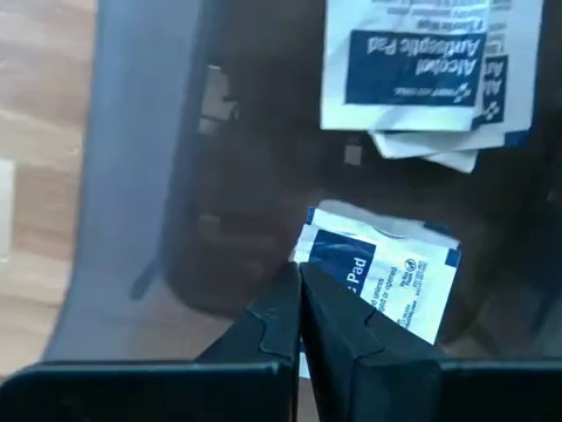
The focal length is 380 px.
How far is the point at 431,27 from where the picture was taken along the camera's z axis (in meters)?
0.10

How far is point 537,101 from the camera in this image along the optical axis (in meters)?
0.12

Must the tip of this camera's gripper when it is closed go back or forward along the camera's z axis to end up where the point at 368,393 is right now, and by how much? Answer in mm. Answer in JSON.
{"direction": "back", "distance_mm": 56}

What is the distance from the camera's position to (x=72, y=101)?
118mm

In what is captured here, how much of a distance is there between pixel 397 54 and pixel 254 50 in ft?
0.14

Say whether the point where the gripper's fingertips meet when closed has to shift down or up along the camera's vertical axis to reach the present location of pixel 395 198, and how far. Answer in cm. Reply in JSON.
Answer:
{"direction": "up", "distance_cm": 2.3}

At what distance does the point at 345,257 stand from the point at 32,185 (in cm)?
10.9

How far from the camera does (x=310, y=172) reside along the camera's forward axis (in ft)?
0.42

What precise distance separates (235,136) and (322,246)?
46 mm

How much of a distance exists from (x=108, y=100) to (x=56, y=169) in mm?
30

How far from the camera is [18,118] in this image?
119mm

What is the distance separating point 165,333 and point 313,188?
0.08 m

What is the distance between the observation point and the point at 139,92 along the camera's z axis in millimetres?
119

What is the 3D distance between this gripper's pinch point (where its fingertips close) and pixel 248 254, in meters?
0.03

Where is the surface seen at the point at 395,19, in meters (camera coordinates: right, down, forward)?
(0.030, -0.051, 0.103)

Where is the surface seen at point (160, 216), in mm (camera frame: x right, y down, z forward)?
(-42, 2, 132)

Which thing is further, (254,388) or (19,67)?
(19,67)

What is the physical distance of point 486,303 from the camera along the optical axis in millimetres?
148

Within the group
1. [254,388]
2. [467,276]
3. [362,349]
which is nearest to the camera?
[254,388]

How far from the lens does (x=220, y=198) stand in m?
0.13

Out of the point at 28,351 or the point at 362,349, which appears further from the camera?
the point at 28,351

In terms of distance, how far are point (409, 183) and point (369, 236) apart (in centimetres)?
2.3

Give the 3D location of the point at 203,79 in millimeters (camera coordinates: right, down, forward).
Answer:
(-24, -41, 118)

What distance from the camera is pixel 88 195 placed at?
128 millimetres

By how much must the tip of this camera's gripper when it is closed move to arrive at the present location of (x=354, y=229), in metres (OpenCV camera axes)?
(0.018, -0.013, 0.019)

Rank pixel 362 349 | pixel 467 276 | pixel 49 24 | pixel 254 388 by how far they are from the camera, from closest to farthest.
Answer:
pixel 254 388, pixel 362 349, pixel 49 24, pixel 467 276
